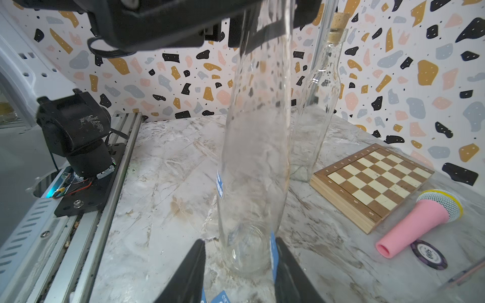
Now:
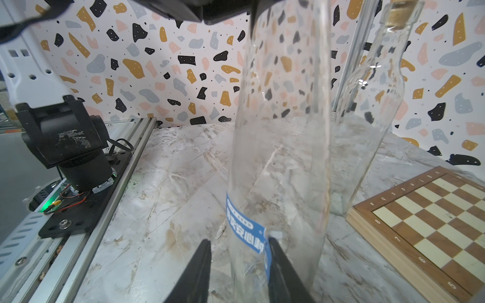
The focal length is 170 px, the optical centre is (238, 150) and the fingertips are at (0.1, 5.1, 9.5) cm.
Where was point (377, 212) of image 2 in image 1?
[330, 176]
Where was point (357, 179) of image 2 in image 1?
[315, 155]
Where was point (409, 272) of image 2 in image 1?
[348, 211]
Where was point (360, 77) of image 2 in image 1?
[315, 77]
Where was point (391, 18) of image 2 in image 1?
[329, 38]
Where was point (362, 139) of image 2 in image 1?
[322, 126]
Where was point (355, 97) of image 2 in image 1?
[315, 92]
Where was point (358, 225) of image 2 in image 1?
[317, 186]
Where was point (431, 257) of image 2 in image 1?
[361, 200]
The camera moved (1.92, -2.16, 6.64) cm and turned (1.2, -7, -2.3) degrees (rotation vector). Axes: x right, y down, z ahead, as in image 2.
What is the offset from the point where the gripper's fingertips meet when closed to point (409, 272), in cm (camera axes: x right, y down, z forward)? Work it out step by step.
Match in image 1: (348, 211)
Lens distortion: small
With the camera's turn undone = (348, 211) rotated by (-1.2, 7, 2.3) degrees = (378, 226)
Shift in y = 226 - 272 = -46 px
Pixels from centre = 226 - 150 = 76 px
Depth = (focal length · move down - pixels from centre · move ahead) / shift = (170 · (-2.16) - 76 · 6.64) / (-46) = (-367.2 - 504.64) / (-46) = -871.84 / (-46) = 19.0 cm
Right of the camera ≈ 19.1 cm
Down from the camera ≈ 12.7 cm
From the fingertips = (right, down, depth) - fingertips = (19.1, 12.7, 19.0) - (0.1, 5.1, 9.5) = (19.0, 7.6, 9.5) cm
Between the fingers? no
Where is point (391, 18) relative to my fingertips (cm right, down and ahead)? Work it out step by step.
Match in image 1: (329, 38)
Lens distortion: small
With the camera's turn undone = (329, 38) rotated by (-1.2, 7, 2.3) degrees = (361, 39)
Shift in x = 361 - 391 = -30 px
Pixels from centre = 361 - 238 = 123 px
Depth = (focal length · move right - pixels from centre · move ahead) / shift = (170 · 1.92 - 123 · 6.64) / (-30) = (326.4 - 816.72) / (-30) = -490.32 / (-30) = 16.3 cm
Right of the camera ≈ 14.7 cm
Down from the camera ≈ -11.8 cm
From the fingertips = (right, down, depth) - fingertips = (14.7, -11.8, 16.3) - (0.1, 5.1, 9.5) = (14.6, -16.9, 6.8) cm
Between the fingers? no
